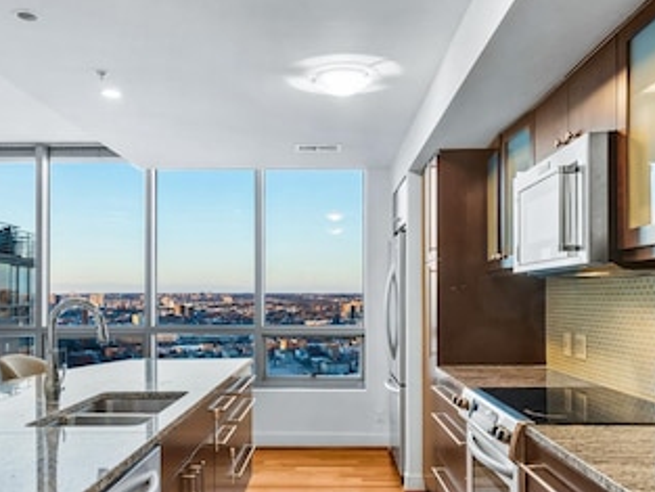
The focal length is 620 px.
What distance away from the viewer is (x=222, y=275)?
5794mm

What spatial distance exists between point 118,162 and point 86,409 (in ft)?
12.5

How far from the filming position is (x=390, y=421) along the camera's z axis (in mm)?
5079

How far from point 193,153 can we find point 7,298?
245 cm

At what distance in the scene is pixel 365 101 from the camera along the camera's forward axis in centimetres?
362

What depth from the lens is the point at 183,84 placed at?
332 centimetres

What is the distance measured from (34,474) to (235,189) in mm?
4677

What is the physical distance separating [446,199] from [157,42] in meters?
1.84

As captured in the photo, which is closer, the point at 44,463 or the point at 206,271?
the point at 44,463

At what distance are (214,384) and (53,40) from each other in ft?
5.50

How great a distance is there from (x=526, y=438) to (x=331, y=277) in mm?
3964

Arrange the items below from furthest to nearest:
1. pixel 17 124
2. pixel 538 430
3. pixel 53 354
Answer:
pixel 17 124, pixel 53 354, pixel 538 430

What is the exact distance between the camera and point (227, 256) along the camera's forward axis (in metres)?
5.81

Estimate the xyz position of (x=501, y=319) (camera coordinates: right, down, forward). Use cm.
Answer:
(100, 43, 358)

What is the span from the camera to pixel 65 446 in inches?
61.5

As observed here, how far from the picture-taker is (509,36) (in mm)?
2156

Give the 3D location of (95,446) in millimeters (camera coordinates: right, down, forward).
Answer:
(-607, 526, 1561)

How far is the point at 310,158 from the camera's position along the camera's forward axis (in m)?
5.14

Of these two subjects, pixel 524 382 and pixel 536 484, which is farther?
pixel 524 382

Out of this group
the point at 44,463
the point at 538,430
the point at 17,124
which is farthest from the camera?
the point at 17,124

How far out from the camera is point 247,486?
4140 millimetres

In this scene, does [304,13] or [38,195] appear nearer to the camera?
[304,13]

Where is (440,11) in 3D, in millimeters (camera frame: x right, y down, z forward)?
(435, -897, 2506)
